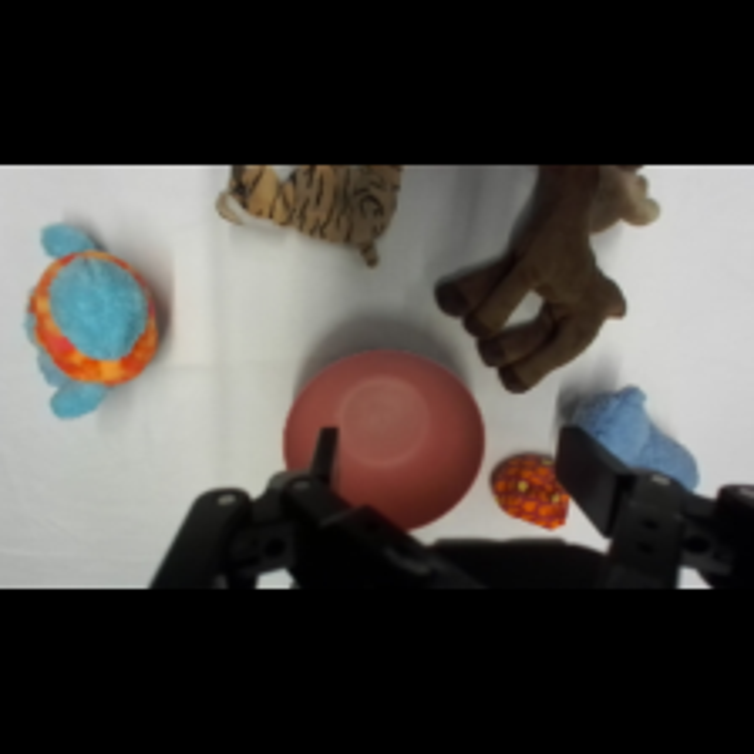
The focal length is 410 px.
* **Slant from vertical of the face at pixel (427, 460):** 42 degrees
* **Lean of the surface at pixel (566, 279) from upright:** 79 degrees
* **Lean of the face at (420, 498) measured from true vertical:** 28 degrees
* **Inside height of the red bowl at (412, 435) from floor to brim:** 5.5 cm
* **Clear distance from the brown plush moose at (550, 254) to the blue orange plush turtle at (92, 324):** 23.7 cm
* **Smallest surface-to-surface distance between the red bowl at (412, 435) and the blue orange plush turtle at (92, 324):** 12.5 cm
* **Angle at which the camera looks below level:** 73 degrees
